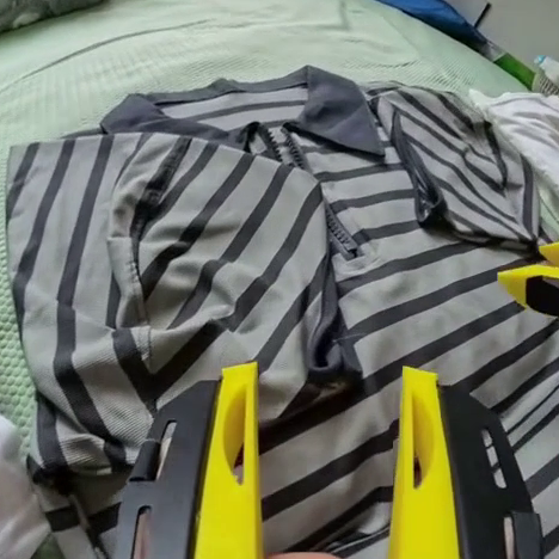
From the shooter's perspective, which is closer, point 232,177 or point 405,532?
point 405,532

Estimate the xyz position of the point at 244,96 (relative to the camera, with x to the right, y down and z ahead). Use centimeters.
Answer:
(-4.9, -23.2, 40.5)

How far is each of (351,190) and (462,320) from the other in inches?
6.50

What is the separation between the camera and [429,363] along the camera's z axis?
242 mm

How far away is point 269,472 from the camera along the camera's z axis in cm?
18.5

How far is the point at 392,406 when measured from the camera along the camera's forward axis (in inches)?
8.63

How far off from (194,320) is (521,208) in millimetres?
394

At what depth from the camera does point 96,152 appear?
12.54 inches

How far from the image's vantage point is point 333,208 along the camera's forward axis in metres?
0.316

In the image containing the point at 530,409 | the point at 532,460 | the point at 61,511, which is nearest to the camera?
the point at 61,511

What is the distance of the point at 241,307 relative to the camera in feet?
0.805

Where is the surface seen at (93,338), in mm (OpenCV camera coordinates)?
(-122, 31, 203)

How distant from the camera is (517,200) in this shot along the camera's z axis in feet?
1.182

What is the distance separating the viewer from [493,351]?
26.3cm

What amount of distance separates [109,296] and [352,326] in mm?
183

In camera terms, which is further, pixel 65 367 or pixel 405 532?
pixel 65 367

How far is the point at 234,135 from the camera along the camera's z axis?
1.162ft

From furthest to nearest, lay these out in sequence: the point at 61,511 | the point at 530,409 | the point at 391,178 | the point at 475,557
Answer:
the point at 391,178 → the point at 530,409 → the point at 61,511 → the point at 475,557

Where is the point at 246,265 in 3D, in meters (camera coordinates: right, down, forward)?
(-0.026, -0.011, 0.270)

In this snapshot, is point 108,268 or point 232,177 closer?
point 108,268

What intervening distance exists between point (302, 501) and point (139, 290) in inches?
7.22

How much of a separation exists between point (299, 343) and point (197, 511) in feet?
0.529

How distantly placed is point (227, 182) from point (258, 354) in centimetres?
17.4
